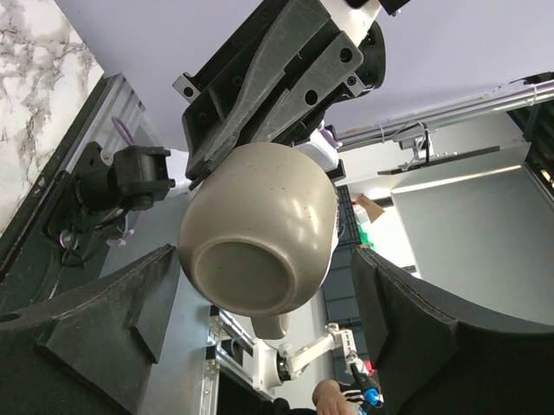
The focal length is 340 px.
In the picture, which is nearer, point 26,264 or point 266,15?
point 266,15

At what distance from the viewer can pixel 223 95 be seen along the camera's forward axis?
19.5 centimetres

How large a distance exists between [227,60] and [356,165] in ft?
9.53

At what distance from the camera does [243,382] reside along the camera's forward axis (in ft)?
3.09

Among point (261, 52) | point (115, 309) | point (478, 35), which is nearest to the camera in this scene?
point (115, 309)

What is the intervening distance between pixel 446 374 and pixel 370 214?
10.180 ft

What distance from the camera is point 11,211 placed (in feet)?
1.35

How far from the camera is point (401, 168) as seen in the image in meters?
0.70

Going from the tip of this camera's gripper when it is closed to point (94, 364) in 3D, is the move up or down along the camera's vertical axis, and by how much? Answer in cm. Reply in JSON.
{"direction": "down", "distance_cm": 1.8}

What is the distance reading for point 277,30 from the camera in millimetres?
175

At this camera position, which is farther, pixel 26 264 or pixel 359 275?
pixel 26 264

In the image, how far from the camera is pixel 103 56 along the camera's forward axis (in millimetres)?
662

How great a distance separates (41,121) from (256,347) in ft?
2.76

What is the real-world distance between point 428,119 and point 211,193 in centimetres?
77.5

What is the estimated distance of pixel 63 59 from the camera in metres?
0.56

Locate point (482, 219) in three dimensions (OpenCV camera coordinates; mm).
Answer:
(1704, 63, 2831)

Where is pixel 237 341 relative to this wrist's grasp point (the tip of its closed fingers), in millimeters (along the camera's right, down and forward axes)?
(-116, 356, 831)

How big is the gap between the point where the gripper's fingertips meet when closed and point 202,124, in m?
0.09

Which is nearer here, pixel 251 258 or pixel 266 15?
pixel 251 258

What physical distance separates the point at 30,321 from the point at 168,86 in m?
0.75

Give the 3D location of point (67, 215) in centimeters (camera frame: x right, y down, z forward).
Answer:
(-30.7, 0.6, 48.6)

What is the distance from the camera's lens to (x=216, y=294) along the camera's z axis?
134mm

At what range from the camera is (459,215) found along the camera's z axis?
2925 millimetres

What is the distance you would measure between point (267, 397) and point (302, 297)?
106.8cm

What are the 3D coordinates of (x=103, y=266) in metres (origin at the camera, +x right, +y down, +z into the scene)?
(-0.283, 0.088, 0.540)

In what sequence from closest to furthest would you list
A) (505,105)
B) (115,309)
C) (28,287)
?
(115,309) → (28,287) → (505,105)

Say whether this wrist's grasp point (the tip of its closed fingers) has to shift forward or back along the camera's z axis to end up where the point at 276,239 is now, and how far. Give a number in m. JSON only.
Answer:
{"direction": "back", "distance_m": 0.034}
